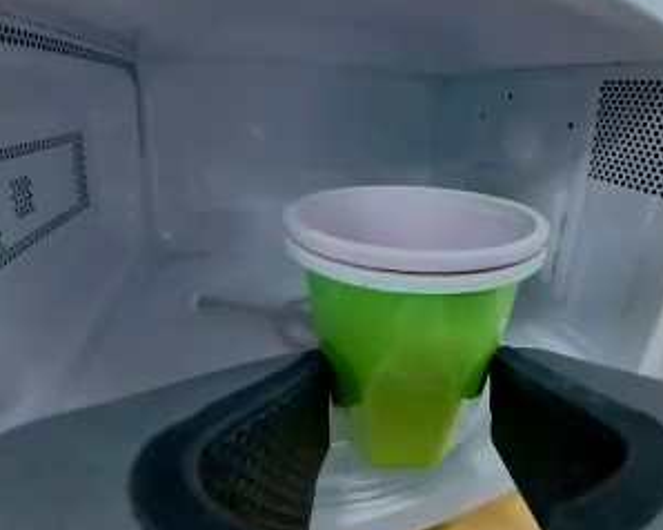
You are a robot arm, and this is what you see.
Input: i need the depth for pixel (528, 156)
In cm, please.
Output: roughly 19.6 cm
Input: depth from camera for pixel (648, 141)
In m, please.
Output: roughly 0.109 m
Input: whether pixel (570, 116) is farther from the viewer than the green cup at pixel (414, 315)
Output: yes
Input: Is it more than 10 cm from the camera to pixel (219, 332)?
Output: yes
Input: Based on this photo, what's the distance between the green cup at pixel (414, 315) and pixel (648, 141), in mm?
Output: roughly 154 mm
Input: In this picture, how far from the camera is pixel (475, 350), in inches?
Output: roughly 3.2 in
